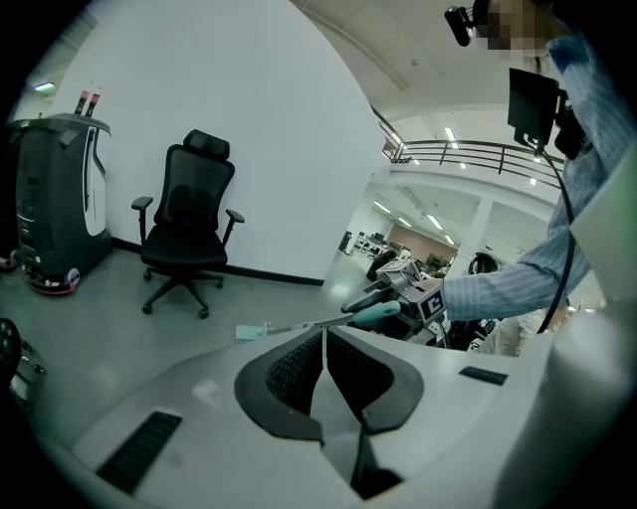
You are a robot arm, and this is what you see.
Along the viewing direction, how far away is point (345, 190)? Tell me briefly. Point (345, 190) is at a depth of 5 ft.
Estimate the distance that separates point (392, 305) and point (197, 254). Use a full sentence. Measured in 3D, the distance from point (392, 305) to point (197, 254) is 3 ft.
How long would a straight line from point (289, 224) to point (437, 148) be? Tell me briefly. Between point (289, 224) and point (437, 148), the distance is 12 ft.
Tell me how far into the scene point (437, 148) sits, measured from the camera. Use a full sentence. The distance from the camera to point (437, 148) comes out to 8 ft.
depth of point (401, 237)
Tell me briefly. The depth of point (401, 237) is 17 ft.
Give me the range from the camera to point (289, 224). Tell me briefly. Point (289, 224) has a depth from the camera of 5 ft.
